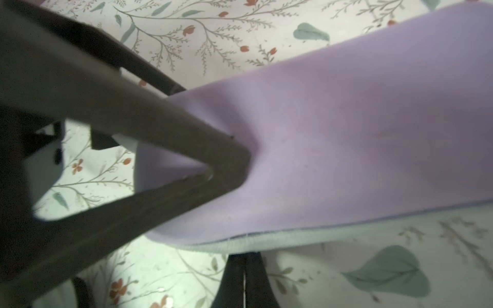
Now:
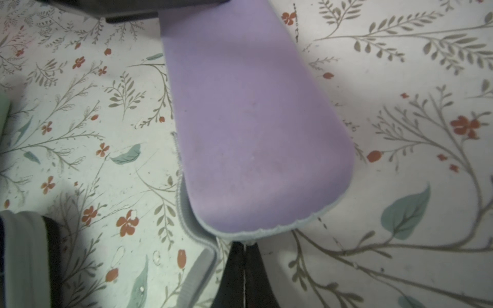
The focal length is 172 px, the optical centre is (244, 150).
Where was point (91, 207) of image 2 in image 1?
[120, 280]
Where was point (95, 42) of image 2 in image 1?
hidden
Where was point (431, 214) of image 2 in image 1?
out of view
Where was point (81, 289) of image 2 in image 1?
out of view
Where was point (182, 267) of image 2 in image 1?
out of view
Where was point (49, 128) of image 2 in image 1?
[82, 167]
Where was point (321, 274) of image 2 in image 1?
out of view
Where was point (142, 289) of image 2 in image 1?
out of view
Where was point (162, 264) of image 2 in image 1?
out of view
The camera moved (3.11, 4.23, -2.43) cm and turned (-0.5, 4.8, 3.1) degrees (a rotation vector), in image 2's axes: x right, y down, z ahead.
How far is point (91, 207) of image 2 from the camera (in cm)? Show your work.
Same point in image 1: (120, 280)
Lens distortion: small, but non-square pixels can throw off triangulation
Estimated depth: about 13.2 cm
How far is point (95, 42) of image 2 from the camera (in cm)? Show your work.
Same point in image 1: hidden, so can't triangulate
Estimated depth: about 20.9 cm
